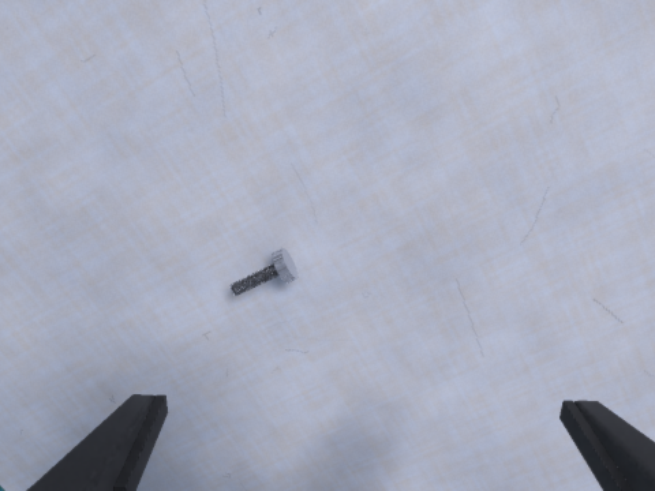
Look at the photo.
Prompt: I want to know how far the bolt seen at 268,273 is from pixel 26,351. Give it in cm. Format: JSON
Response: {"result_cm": 12.5}

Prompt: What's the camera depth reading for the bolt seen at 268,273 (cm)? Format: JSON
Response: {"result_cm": 22.7}

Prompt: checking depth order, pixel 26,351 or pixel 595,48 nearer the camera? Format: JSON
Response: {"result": "pixel 595,48"}

